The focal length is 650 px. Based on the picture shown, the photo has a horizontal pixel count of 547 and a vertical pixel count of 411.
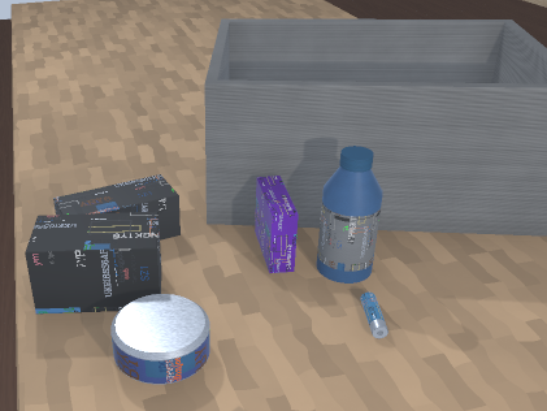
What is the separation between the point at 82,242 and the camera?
58.4 centimetres

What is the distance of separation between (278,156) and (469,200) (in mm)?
213

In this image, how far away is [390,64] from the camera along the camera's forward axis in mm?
921

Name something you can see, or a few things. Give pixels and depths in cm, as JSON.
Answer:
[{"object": "bottle", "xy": [350, 219], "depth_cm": 63.3}, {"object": "can", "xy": [161, 338], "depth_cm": 53.2}, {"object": "box", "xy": [94, 260], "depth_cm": 58.0}]

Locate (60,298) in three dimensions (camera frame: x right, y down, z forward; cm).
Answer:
(-20.1, 8.8, 59.5)

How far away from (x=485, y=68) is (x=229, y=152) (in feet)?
1.356

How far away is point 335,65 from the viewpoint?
0.921m

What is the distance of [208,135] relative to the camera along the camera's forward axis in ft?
2.300

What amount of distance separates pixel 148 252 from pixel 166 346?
0.096 meters

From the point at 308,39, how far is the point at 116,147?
308 millimetres

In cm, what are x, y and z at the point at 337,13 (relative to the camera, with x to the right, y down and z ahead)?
(14.8, -46.1, 161.1)

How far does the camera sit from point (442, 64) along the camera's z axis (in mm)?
922

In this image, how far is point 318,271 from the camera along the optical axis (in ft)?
2.249

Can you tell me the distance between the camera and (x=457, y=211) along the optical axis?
74.9cm

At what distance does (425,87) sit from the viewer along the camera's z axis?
0.678 meters
